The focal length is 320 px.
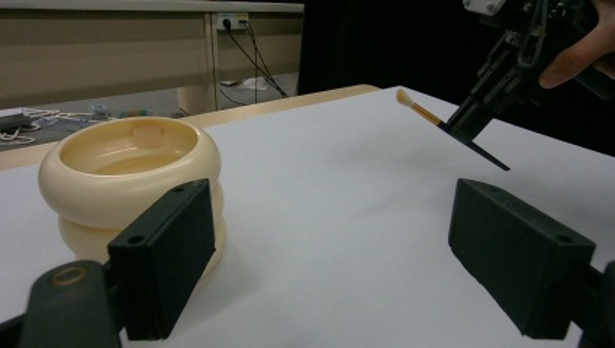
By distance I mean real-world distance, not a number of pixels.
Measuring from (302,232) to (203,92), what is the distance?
5.338 ft

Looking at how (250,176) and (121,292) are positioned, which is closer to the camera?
(121,292)

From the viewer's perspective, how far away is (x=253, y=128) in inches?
18.13

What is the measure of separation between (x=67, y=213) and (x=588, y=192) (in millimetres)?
519

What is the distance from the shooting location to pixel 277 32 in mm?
1693

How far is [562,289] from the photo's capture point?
0.218 feet

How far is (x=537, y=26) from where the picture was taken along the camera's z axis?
25.5 centimetres

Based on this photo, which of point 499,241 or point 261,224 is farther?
point 261,224

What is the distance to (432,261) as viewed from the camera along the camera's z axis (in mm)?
265

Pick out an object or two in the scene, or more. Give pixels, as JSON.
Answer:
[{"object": "slim brush", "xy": [417, 110]}]

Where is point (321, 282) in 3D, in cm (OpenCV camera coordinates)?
(1.0, 8.1, 23.7)

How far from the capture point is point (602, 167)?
440mm

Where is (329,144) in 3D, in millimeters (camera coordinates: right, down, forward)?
(31, -42, 439)

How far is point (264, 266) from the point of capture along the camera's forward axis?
24.5cm

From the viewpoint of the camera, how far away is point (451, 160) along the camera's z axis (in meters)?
0.43

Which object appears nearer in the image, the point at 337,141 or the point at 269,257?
the point at 269,257

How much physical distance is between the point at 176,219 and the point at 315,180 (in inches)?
11.31

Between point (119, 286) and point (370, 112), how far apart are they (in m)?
0.54
